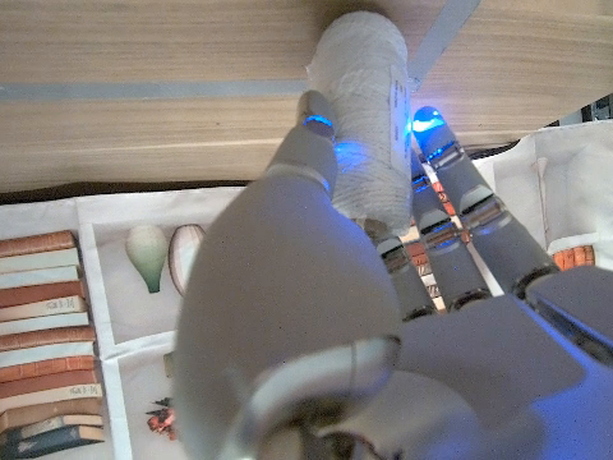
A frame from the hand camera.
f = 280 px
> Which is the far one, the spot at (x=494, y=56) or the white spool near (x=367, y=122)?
The spot at (x=494, y=56)
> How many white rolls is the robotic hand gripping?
The hand is gripping one white roll.
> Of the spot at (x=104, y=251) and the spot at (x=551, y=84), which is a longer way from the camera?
The spot at (x=104, y=251)
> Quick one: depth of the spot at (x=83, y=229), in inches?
~15.6 inches
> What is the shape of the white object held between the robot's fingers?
Roughly cylindrical
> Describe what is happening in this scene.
A grey robotic hand with glowing blue lights on its fingertips is gripping a white, wrapped-looking roll. Behind it is a light wood-grain surface with grey strips, and below that is a white cloth or sheet printed with pictures of books and vases.
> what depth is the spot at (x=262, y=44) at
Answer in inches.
~6.7 inches
